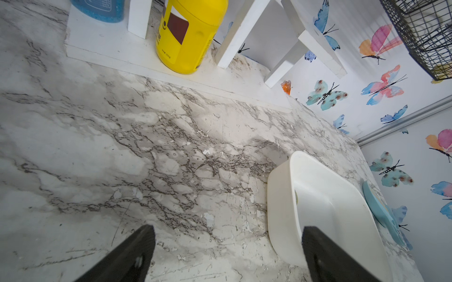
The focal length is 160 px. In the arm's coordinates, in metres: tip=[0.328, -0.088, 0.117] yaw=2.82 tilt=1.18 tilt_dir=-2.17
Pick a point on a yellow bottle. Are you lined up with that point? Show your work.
Yellow bottle: pixel (192, 19)
Where the gripper would land if lowered vertically: (173, 247)
Gap right in the image: about -0.055 m (measured parallel to the ground, though from here the point appears right of the landing spot)
Gap up in the image: about 0.213 m
Image right, in the arm's axes = (cos(yaw), sin(yaw)) = (cos(2.82), sin(2.82)) = (-0.949, 0.316)
Image up, in the arm's axes = (-sin(yaw), cos(yaw)) = (-0.316, -0.949)
Move = gap right * image right + gap up * image up = -0.055 * (-0.949, 0.316) + 0.213 * (-0.316, -0.949) = (-0.015, -0.220) m
New position = tip + move = (0.328, -0.088) + (-0.015, -0.220) = (0.313, -0.308) m
Distance to move = sqrt((-0.015)^2 + (-0.220)^2) = 0.221 m
Lined up (within 0.02 m)? 0.221 >= 0.02, so no
